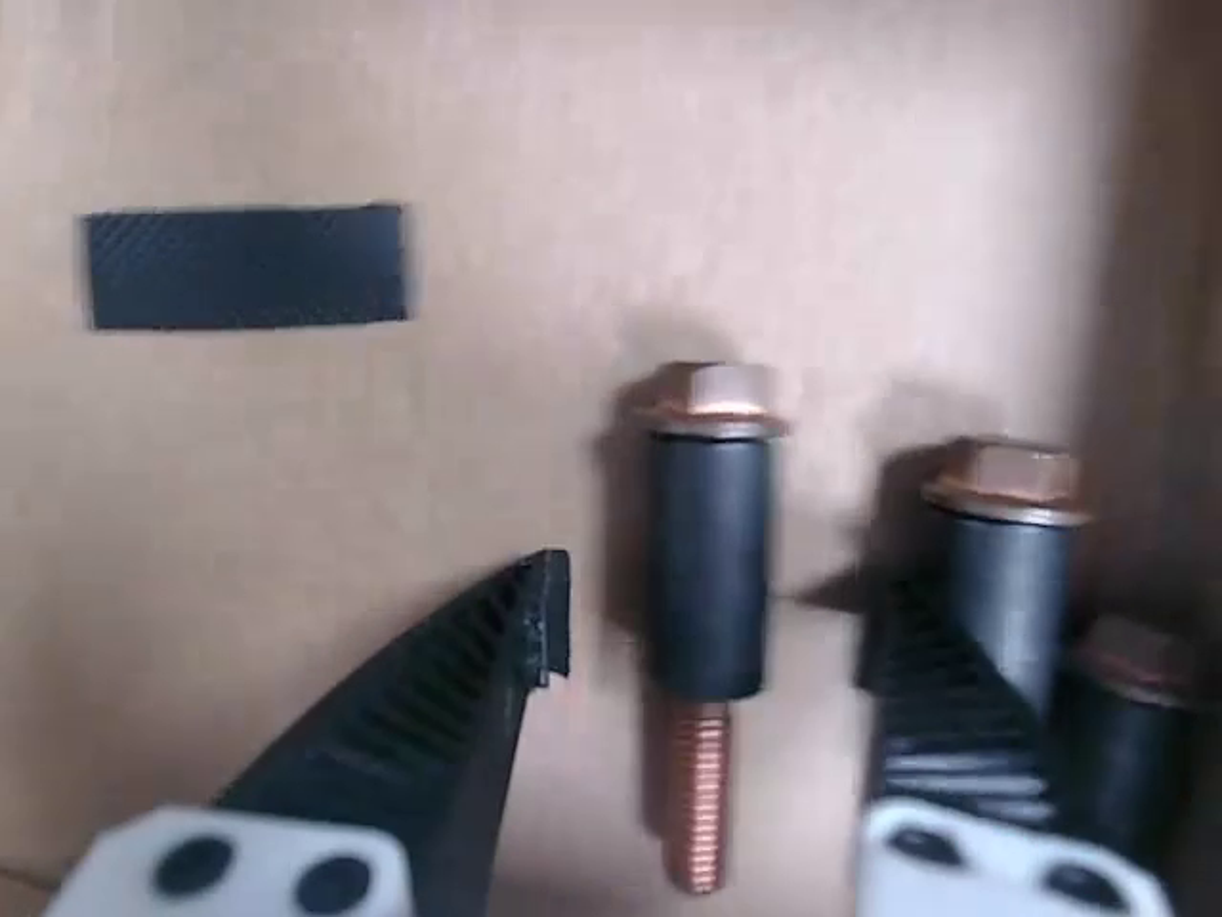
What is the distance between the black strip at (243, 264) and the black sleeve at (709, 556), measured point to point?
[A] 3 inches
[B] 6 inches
A
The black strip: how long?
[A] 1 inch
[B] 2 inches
B
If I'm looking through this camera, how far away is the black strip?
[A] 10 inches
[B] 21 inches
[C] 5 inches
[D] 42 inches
C
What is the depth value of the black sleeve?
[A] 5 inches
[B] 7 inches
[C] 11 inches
A
